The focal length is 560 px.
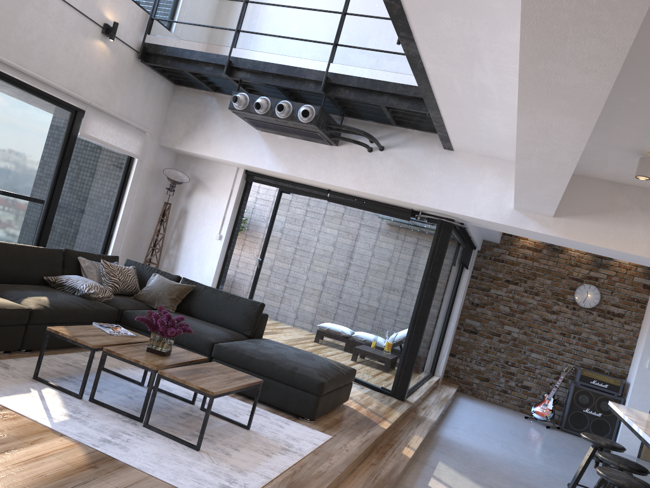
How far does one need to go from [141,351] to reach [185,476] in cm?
107

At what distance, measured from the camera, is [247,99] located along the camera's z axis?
5661 mm

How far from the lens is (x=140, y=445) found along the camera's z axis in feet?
10.1

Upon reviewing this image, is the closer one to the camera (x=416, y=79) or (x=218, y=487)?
(x=218, y=487)

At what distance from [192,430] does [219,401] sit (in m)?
0.74

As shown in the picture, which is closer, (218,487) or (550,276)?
(218,487)

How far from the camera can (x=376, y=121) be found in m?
5.93

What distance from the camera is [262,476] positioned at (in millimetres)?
3130

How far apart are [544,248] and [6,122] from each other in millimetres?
7331

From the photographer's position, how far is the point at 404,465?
4.32m

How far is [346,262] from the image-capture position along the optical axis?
685 centimetres

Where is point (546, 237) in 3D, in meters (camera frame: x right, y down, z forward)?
(2.19, -0.15, 5.58)

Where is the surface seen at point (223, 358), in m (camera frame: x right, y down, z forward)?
(-0.83, 0.87, 4.64)

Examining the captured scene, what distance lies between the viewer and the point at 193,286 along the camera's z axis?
560cm

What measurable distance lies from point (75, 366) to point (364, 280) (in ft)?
11.3

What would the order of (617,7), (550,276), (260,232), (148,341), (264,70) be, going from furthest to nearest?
(260,232)
(550,276)
(264,70)
(148,341)
(617,7)

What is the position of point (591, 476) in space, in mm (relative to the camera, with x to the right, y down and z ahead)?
(2827, 2373, 5962)

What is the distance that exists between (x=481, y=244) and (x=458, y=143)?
12.5ft

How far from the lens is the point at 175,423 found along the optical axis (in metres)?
3.56

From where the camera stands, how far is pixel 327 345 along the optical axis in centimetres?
680

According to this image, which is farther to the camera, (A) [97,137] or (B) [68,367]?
(A) [97,137]

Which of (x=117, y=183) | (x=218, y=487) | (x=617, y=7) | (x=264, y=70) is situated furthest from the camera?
(x=117, y=183)

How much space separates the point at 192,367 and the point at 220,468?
0.77m
